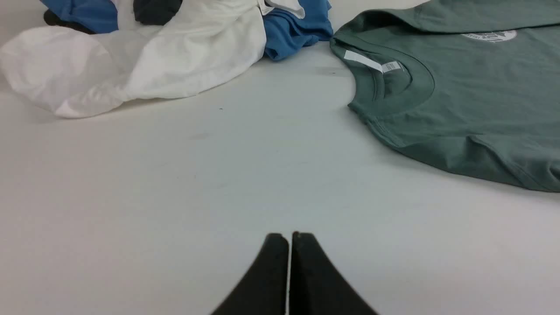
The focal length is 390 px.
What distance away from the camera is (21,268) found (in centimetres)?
26.4

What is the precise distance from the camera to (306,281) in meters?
0.087

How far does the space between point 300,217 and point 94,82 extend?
258mm

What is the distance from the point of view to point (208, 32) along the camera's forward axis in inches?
15.78

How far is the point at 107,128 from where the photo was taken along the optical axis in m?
0.378

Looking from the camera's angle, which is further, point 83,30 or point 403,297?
point 83,30

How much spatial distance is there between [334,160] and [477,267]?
5.35 inches

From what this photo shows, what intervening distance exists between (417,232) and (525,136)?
0.163 metres

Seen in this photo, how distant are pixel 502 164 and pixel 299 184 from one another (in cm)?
16.3

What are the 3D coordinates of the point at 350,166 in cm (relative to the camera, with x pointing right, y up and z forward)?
(5.8, -0.3, 33.7)

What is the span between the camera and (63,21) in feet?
1.698

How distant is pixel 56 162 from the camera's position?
0.342m

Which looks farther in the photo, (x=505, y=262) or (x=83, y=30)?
(x=83, y=30)

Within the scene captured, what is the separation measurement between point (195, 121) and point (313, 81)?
14.3 centimetres

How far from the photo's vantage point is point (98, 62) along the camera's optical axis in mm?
417

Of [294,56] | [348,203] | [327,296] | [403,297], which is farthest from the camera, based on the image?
[294,56]

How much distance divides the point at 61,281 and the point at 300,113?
247 mm

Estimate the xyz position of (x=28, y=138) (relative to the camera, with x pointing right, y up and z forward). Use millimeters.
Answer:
(-235, 23, 368)

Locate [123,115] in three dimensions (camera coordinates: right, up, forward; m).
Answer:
(-0.158, 0.047, 0.393)

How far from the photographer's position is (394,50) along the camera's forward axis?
18.78 inches

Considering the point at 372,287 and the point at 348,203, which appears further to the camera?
the point at 348,203

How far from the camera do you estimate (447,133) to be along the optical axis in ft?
1.197

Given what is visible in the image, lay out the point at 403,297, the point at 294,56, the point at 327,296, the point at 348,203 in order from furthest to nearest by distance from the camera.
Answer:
the point at 294,56
the point at 348,203
the point at 403,297
the point at 327,296
